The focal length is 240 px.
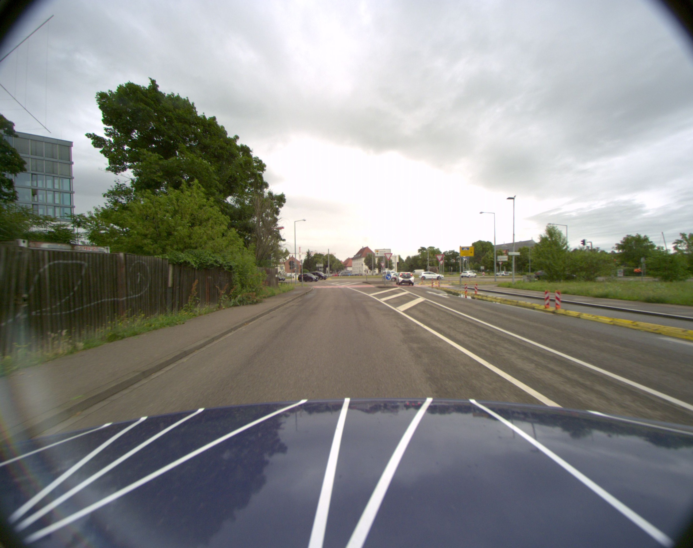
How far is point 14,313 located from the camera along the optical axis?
13.4 feet

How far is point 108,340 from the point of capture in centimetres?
565

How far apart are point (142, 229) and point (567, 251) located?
3442 cm

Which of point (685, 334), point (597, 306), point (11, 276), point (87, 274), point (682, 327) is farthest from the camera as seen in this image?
point (597, 306)

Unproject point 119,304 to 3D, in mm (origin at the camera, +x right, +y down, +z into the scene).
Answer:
(-5746, 703, 6110)

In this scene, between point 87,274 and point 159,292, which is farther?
point 159,292

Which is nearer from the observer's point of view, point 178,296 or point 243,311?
point 178,296

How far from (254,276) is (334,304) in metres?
4.67

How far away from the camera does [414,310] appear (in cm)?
991

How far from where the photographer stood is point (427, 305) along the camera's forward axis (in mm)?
11229

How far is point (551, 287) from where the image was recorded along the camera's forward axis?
1750 cm

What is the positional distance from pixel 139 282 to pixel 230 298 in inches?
220

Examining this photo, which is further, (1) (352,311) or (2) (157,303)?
(1) (352,311)

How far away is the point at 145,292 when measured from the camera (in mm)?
6969

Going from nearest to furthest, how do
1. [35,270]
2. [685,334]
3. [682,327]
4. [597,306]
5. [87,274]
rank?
[35,270], [87,274], [685,334], [682,327], [597,306]

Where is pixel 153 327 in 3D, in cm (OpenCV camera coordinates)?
(-549, 142, 689)

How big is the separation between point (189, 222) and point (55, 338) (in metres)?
9.55

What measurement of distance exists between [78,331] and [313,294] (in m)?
15.8

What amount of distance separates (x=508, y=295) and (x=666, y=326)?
9.70 metres

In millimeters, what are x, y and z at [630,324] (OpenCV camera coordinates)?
(8609, 1437, 7408)

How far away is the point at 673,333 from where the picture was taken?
633cm

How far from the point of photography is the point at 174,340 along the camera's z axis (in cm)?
606

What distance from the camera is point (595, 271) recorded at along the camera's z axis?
2389 cm
